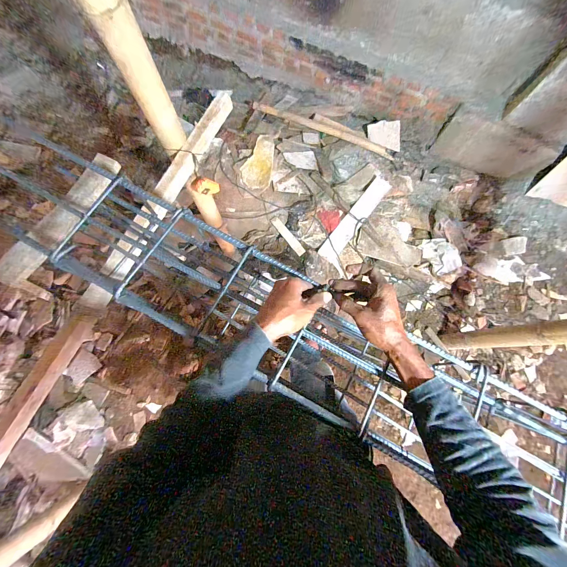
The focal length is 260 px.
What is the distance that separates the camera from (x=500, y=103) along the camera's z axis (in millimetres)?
1386

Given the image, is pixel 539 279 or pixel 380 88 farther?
pixel 380 88

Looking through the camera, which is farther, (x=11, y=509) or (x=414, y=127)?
(x=414, y=127)

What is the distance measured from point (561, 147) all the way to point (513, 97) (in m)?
0.362

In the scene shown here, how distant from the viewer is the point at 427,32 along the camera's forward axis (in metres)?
1.355

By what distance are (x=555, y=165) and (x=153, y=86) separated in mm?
1970

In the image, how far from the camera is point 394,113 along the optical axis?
63.75 inches

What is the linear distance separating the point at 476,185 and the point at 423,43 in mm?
835

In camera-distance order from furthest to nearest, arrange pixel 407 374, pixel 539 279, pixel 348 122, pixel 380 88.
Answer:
pixel 348 122
pixel 380 88
pixel 539 279
pixel 407 374

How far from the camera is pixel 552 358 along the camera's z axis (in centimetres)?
126.9

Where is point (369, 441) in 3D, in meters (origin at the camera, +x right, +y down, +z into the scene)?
(0.133, 0.247, 0.403)

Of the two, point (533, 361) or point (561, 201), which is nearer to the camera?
point (533, 361)

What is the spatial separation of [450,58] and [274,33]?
1.028m

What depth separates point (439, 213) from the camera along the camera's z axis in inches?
60.34

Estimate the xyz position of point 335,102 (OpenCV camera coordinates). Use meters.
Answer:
(0.347, -1.206, 1.724)

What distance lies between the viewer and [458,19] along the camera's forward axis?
1283 mm

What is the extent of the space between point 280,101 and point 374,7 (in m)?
0.683

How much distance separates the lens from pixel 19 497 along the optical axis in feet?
3.645

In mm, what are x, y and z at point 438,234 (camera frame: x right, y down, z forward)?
(887, -279, 1478)

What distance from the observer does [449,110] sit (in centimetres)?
151.0

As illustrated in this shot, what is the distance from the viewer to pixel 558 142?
1.338 meters

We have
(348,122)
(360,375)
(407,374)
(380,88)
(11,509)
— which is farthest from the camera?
(348,122)

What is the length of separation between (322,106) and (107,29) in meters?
1.648
